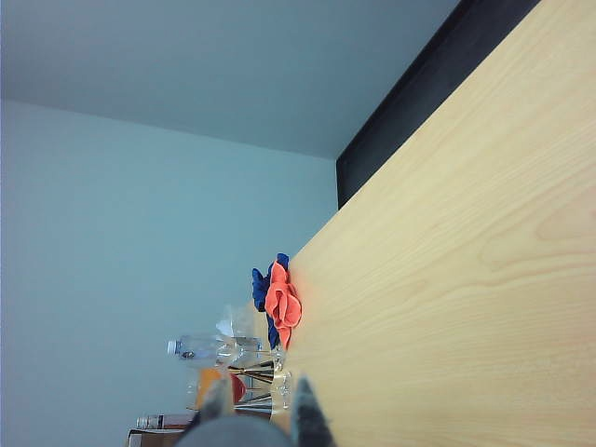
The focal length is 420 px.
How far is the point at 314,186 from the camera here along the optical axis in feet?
8.002

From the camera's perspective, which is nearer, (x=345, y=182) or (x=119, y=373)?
(x=119, y=373)

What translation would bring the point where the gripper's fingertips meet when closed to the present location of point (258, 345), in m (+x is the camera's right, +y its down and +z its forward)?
(-0.112, 0.297, 1.047)

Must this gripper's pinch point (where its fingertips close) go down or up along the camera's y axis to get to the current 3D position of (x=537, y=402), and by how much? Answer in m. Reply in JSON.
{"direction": "down", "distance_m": 0.098}

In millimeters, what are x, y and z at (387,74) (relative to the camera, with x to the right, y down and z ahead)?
(390, -684, 1961)

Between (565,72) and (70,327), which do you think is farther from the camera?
(70,327)

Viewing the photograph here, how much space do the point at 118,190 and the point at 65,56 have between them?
1.944 feet

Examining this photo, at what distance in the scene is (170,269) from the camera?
1.941 meters

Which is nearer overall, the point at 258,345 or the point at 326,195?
the point at 258,345

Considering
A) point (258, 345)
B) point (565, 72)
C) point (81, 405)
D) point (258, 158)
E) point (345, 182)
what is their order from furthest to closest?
point (345, 182) > point (258, 158) > point (81, 405) > point (258, 345) > point (565, 72)

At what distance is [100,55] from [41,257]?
86.1 centimetres

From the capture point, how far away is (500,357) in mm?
359

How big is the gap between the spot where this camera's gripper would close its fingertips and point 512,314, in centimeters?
31.6

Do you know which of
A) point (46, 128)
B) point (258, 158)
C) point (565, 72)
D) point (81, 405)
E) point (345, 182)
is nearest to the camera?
point (565, 72)

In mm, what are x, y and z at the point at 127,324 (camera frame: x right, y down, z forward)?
(-742, 431, 1791)

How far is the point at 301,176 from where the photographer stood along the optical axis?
242.6cm

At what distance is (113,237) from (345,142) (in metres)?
1.328

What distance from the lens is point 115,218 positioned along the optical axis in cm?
192.6

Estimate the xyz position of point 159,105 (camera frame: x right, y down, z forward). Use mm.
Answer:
(-683, -554, 2022)

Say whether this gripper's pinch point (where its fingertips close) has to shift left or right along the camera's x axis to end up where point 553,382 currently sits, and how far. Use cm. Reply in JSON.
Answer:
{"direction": "right", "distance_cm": 19.0}

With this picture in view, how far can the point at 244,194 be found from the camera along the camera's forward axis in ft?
7.318

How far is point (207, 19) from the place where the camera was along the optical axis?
1.601 meters

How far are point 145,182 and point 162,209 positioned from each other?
6.35 inches

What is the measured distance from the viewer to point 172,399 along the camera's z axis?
5.792ft

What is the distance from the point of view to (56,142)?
194.9cm

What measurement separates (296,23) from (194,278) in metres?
1.183

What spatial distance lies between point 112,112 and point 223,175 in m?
0.597
